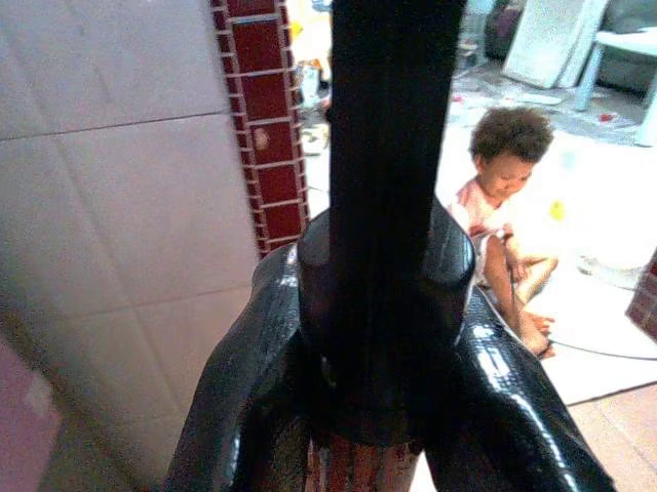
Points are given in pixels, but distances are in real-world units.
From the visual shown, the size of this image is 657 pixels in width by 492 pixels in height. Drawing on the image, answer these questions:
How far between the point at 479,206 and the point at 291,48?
79.7 cm

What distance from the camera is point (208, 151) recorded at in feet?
1.506

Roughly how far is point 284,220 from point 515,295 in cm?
82.3

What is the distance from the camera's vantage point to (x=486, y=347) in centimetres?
6.3

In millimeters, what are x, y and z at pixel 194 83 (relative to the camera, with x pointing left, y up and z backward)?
(138, 161, -417)

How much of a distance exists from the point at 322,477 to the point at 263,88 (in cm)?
40.7

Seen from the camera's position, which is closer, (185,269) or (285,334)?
(285,334)

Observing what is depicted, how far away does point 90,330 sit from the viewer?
0.567 metres

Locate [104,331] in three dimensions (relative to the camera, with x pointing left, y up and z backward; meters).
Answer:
(0.312, -0.120, -0.572)

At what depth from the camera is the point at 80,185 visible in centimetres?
45.5

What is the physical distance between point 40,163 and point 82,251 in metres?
0.114

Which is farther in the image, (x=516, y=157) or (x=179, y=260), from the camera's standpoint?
(x=516, y=157)

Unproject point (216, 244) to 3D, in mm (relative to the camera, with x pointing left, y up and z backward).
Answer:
(146, 0, -527)

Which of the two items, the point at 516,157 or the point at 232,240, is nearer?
the point at 232,240

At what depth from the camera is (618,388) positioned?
95.2 cm

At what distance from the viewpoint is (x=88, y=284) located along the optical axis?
527mm

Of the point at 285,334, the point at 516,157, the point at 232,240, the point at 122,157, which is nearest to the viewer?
the point at 285,334

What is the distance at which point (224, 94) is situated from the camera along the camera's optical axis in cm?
42.8

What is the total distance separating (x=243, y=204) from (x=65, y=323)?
29.5 centimetres

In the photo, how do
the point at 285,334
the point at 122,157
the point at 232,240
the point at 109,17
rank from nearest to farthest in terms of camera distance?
1. the point at 285,334
2. the point at 109,17
3. the point at 122,157
4. the point at 232,240

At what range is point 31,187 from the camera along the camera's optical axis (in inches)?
17.58

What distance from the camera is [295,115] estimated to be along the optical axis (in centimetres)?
44.9

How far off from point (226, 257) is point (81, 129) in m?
0.213
